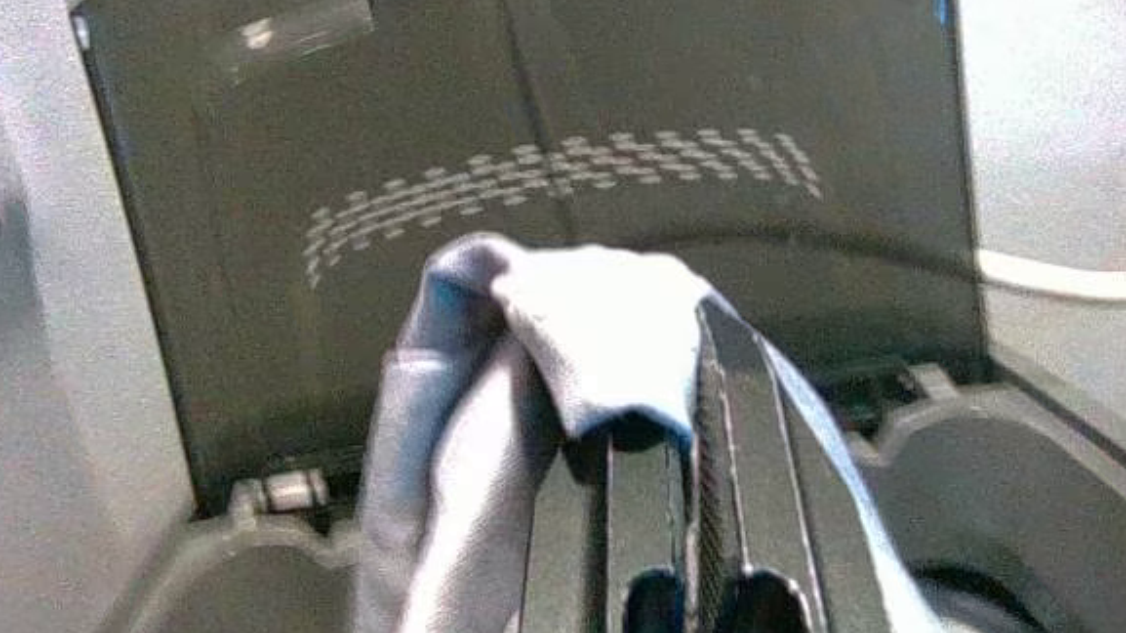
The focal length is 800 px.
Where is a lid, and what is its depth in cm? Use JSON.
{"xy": [680, 47], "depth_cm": 39.6}
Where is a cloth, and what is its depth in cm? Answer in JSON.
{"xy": [523, 346], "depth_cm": 9.6}
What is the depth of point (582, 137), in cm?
40.4
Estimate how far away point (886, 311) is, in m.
0.426
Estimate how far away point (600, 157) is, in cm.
40.7
